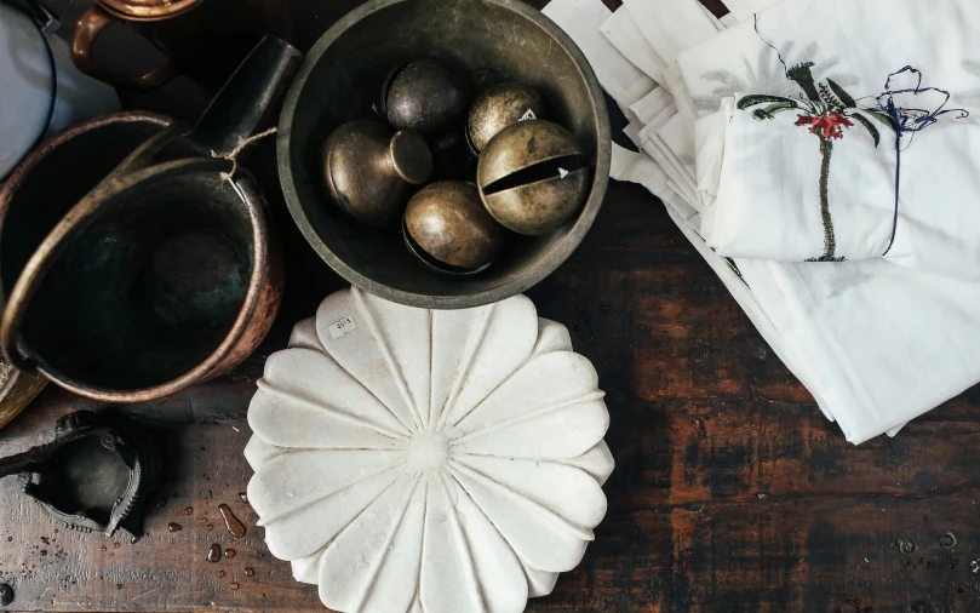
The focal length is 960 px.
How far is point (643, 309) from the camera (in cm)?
75.5
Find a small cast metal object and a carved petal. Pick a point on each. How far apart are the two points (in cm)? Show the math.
Small cast metal object: at (533, 177), depth: about 59.9 cm
Carved petal: at (319, 406), depth: about 70.0 cm
Offset in the image plane: about 21.6 cm
Depth offset = 70.0 - 59.9 = 10.1 cm
Total distance = sqrt(offset in the image plane^2 + depth offset^2) = sqrt(21.6^2 + 10.1^2) = 23.8 cm
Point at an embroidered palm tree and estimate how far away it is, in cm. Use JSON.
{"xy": [820, 122], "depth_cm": 68.9}
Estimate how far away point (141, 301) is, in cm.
71.5
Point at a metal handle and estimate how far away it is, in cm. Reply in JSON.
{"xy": [246, 97], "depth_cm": 62.3}
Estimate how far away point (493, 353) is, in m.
0.708
